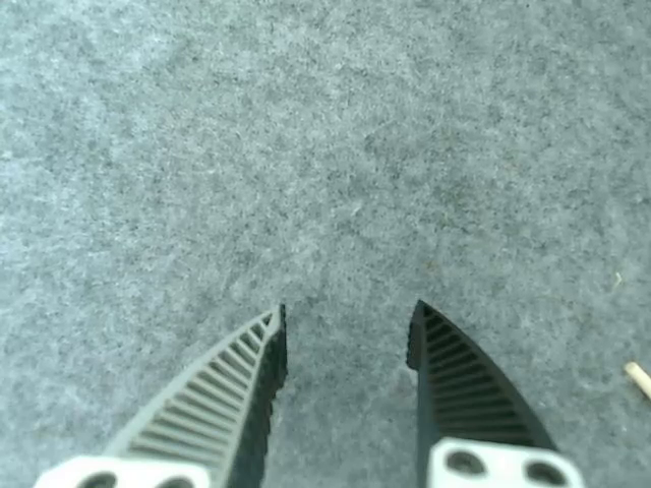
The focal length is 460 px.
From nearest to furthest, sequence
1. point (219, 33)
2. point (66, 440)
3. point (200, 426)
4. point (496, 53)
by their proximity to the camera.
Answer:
1. point (200, 426)
2. point (66, 440)
3. point (219, 33)
4. point (496, 53)

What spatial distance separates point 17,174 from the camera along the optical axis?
0.444 feet

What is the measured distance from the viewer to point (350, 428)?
145 millimetres

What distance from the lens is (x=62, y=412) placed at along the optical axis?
0.425 feet

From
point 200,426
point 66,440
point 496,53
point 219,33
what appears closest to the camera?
point 200,426

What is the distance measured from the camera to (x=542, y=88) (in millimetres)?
175

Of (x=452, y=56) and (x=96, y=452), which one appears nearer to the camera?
(x=96, y=452)

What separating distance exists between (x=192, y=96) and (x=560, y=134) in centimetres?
13.4

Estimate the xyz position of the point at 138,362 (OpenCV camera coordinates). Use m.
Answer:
(-0.054, 0.035, 0.135)

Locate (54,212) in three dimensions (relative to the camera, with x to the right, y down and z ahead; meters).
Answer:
(-0.079, -0.009, 0.136)

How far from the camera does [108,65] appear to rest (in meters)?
0.144

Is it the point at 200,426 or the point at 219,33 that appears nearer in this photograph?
the point at 200,426

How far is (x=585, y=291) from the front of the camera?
167mm

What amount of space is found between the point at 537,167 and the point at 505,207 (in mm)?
21

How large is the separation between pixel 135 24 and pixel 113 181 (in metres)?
0.052

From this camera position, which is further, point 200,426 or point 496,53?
point 496,53

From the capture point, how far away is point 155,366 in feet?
0.446

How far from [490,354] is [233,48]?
134mm

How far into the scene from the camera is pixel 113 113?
143mm

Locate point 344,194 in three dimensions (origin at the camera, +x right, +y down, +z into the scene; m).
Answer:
(0.007, -0.017, 0.154)

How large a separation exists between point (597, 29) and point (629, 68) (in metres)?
0.020

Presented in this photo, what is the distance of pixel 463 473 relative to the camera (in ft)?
0.238

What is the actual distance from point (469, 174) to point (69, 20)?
14.0 centimetres
